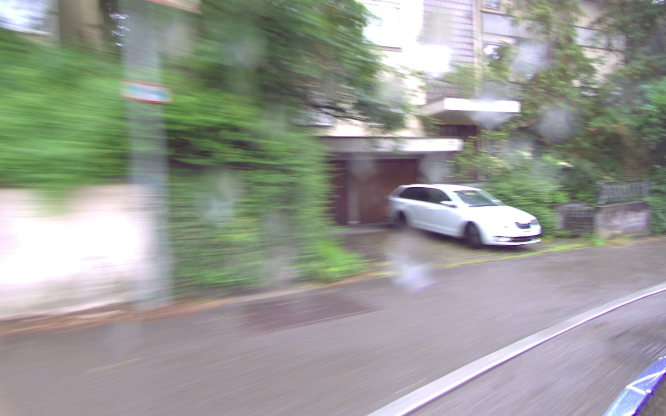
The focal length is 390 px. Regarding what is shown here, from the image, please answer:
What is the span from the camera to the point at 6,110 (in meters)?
4.90

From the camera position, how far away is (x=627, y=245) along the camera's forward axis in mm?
10250

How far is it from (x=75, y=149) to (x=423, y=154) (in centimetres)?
1260

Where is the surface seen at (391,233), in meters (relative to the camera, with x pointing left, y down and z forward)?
(-1.71, 0.71, 11.63)

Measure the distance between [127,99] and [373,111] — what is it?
13.6 feet

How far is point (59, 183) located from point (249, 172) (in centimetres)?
213

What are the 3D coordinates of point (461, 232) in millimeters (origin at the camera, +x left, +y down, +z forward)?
(-3258, 599, 10065)

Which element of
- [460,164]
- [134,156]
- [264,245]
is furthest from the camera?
[460,164]

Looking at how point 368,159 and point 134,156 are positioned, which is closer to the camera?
point 134,156

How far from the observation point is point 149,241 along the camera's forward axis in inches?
177

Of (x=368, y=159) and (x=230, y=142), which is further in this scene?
(x=368, y=159)

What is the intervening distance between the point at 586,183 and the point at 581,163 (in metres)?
0.69

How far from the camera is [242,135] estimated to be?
5.08 metres

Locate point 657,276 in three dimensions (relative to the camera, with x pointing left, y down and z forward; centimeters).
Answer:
(-564, 113, 701)

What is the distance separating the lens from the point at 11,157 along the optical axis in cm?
412

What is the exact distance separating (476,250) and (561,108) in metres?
8.21

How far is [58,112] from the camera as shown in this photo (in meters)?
4.73

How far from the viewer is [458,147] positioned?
13.2m

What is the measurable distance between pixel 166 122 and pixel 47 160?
1.34 meters

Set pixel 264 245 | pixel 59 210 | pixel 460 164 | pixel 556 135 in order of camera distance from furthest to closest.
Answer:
pixel 556 135 > pixel 460 164 > pixel 264 245 > pixel 59 210

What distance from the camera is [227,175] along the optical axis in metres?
5.34

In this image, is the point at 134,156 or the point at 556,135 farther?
the point at 556,135

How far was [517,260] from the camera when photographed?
8.31 meters
